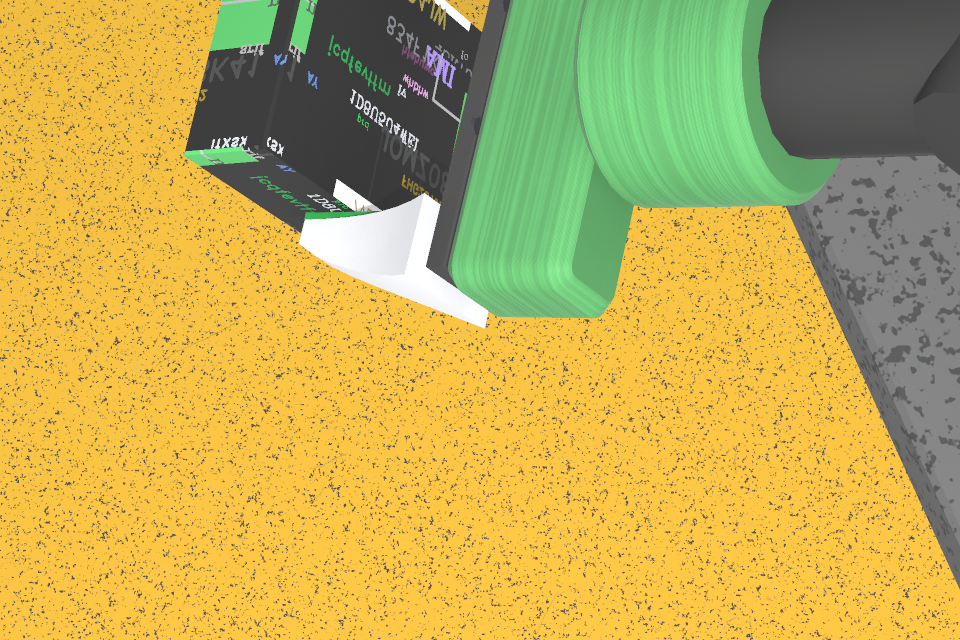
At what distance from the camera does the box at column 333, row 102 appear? 605 mm
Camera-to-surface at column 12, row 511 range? 1380 mm
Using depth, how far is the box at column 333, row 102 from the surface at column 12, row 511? 827 mm
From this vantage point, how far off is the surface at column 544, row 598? 1363 mm
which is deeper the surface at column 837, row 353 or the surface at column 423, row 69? the surface at column 837, row 353
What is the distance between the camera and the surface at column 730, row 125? 532 mm
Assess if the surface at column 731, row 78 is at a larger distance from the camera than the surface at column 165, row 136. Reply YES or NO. NO
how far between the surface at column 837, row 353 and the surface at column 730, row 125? 879 mm
